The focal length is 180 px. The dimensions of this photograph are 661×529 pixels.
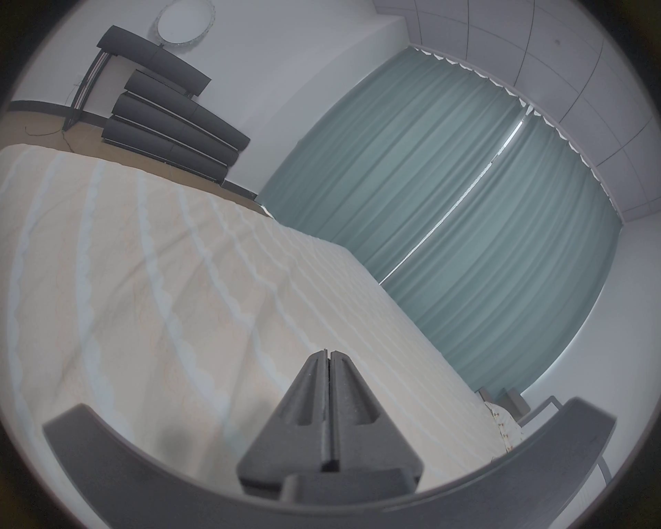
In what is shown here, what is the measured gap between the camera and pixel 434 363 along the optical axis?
0.651 m

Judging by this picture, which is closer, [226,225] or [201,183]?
[226,225]

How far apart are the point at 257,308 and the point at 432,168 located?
159.7cm

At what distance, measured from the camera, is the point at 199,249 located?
0.696 ft

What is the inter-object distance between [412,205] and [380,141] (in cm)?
69.9

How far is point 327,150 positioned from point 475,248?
159.3 centimetres

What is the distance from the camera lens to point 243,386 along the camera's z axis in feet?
0.421

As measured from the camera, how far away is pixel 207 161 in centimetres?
126.8

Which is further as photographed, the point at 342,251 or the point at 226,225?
the point at 342,251

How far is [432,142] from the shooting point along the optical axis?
1208 mm

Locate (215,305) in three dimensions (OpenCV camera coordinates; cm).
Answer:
(-12.7, 4.5, 17.4)

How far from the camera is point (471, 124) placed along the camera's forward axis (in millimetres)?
1052

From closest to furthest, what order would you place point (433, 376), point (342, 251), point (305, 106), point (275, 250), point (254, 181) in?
point (275, 250), point (433, 376), point (342, 251), point (305, 106), point (254, 181)

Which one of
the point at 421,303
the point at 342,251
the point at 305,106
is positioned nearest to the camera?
the point at 342,251

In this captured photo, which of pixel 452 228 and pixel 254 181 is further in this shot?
pixel 254 181

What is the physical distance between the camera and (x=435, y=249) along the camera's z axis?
1207 mm

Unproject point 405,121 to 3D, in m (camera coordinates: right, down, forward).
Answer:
(0.699, -1.330, 1.297)

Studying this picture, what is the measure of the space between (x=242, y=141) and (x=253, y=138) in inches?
4.80

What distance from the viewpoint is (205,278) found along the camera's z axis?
0.619ft

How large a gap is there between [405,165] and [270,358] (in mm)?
1629

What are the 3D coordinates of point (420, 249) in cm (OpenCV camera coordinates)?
(67.7, -11.4, 125.5)

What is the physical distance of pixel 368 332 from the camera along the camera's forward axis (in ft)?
1.361

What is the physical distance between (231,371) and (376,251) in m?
1.356
